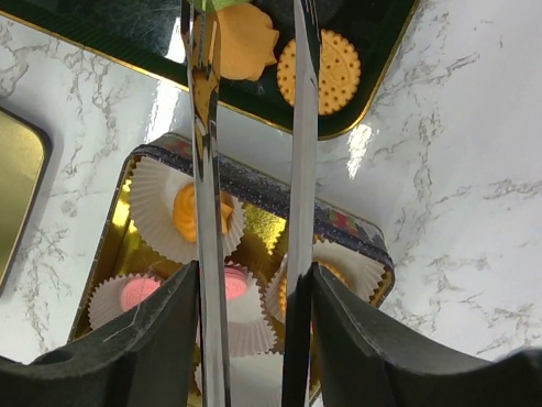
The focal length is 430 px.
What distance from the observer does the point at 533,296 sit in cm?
29.8

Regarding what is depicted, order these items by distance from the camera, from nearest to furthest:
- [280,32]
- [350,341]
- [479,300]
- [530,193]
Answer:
[350,341] → [280,32] → [530,193] → [479,300]

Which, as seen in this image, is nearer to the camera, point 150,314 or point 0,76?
point 150,314

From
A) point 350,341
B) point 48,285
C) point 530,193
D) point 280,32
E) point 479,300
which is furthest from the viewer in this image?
point 48,285

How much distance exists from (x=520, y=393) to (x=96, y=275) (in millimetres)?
277

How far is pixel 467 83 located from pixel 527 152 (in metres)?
0.06

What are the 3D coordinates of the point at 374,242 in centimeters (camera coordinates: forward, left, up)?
(25.7, -6.1, -2.3)

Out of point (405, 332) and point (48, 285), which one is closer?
point (405, 332)

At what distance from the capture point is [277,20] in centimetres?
24.6

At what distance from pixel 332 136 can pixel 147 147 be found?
0.11m

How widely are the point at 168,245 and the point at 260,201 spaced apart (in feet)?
0.26

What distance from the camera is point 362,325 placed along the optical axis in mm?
92

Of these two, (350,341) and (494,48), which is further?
(494,48)

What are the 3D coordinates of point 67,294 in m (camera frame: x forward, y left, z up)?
(0.341, 0.166, -0.074)

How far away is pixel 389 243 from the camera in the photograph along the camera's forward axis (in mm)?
296

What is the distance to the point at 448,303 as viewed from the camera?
0.31 meters

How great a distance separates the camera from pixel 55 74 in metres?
0.28

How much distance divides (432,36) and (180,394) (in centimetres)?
23.4

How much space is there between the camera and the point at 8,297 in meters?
0.35

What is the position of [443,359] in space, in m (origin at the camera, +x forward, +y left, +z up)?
(0.072, -0.029, -0.026)

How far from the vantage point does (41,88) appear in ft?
0.94

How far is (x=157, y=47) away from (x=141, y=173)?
0.255 ft

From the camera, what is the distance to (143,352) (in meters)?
0.08
